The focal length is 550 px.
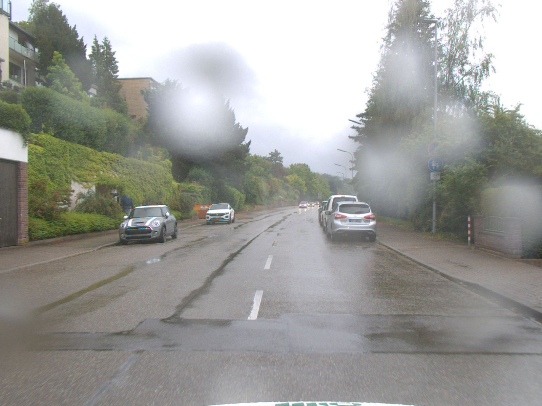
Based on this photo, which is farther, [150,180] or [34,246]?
[150,180]

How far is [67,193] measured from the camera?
26660 millimetres

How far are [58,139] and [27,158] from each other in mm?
6718

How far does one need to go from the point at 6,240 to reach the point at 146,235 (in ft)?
15.8

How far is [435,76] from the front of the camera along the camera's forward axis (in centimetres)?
3311

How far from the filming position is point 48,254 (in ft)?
56.2

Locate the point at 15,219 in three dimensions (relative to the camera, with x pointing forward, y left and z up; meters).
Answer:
(18.10, 8.31, -0.50)

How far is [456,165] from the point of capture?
19.8 metres

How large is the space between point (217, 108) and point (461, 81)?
37.1m

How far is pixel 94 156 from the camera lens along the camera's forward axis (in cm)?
3000

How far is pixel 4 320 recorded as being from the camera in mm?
7169

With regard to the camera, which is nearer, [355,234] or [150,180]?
[355,234]

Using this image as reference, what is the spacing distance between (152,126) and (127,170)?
31456 millimetres

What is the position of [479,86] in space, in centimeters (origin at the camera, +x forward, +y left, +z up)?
(3452, -1336, 711)

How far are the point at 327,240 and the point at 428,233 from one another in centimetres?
431

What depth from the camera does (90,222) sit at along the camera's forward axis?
24.5 m

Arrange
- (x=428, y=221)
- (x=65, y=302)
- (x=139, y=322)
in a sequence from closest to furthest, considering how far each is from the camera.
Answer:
1. (x=139, y=322)
2. (x=65, y=302)
3. (x=428, y=221)

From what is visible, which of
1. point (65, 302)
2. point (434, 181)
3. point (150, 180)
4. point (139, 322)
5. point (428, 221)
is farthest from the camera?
point (150, 180)

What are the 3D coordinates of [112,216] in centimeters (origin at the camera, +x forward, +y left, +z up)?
(2731, 783, -62)

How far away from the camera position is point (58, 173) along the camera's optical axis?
25.5 metres

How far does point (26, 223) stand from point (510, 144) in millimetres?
17127

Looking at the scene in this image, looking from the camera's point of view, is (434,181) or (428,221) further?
(428,221)

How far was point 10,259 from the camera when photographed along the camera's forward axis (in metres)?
15.4
